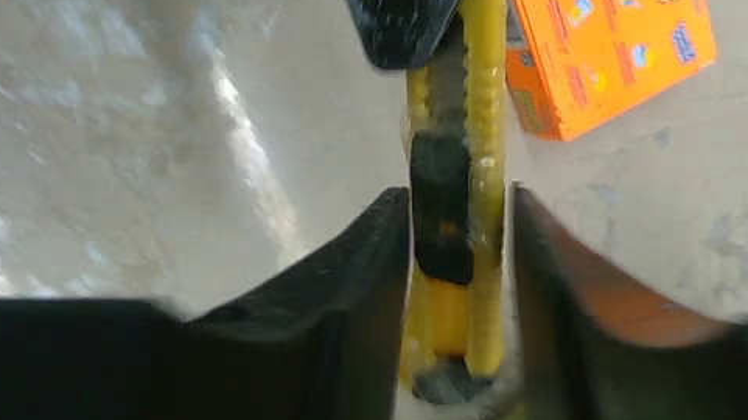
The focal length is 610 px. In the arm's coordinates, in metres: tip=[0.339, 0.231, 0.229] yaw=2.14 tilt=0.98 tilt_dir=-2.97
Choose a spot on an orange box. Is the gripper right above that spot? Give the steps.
Orange box: pixel (610, 27)
Going straight down, the gripper lands at: (455, 199)
Error right in the image ≈ 0.206 m
Error up in the image ≈ 0.079 m
Image right, in the arm's axes = (cos(yaw), sin(yaw)) = (cos(2.14), sin(2.14)) = (-0.539, 0.842)
Image up, in the arm's axes = (-sin(yaw), cos(yaw)) = (-0.842, -0.539)
Move = error right * image right + error up * image up = 0.206 * (-0.539, 0.842) + 0.079 * (-0.842, -0.539) = (-0.178, 0.131) m
New position = tip + move = (0.339, 0.231) + (-0.178, 0.131) = (0.161, 0.362) m
Distance to move = sqrt((-0.178)^2 + 0.131^2) = 0.221 m
Lined up (within 0.02 m)? 0.221 >= 0.02, so no
